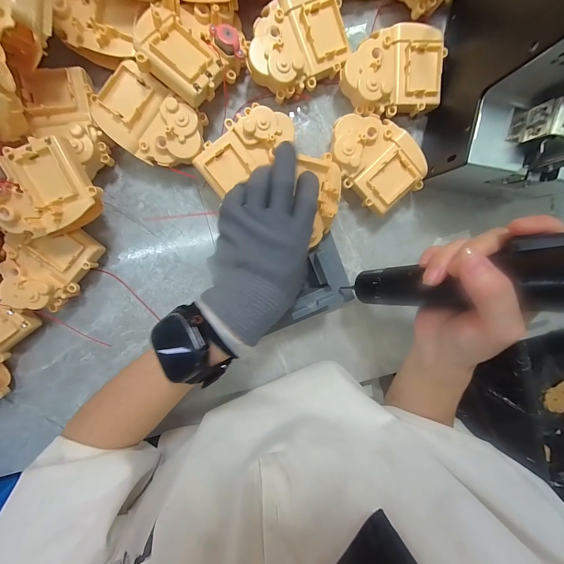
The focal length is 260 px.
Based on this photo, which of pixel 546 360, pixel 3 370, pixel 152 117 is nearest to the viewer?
pixel 152 117

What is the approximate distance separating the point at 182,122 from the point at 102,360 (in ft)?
0.896

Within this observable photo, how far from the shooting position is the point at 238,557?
0.166m

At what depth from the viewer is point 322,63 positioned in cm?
25.3

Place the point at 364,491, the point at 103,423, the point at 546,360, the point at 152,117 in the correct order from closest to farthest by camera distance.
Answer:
1. the point at 364,491
2. the point at 103,423
3. the point at 152,117
4. the point at 546,360

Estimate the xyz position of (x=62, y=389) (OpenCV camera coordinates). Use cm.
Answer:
(-26.1, 12.8, 31.4)

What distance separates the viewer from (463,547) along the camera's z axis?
158mm

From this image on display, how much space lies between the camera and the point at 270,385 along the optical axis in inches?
12.29

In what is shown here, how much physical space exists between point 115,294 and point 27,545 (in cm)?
20.2

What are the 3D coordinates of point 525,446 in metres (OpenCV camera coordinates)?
(0.437, 0.294, 0.473)

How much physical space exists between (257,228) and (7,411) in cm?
37.2

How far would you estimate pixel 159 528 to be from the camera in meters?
0.184

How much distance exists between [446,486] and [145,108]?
15.59 inches

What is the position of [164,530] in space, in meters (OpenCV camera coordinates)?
(-0.081, 0.172, 0.183)

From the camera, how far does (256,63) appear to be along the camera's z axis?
0.238m

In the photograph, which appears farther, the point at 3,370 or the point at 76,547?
the point at 3,370

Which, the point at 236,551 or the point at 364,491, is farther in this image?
the point at 364,491

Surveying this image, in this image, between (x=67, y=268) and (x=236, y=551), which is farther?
(x=67, y=268)

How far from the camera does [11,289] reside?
9.95 inches

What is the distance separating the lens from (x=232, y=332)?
0.633 feet

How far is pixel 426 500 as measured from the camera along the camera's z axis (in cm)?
18.3

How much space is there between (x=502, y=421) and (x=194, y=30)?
0.739 metres

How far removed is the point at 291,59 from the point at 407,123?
141 millimetres
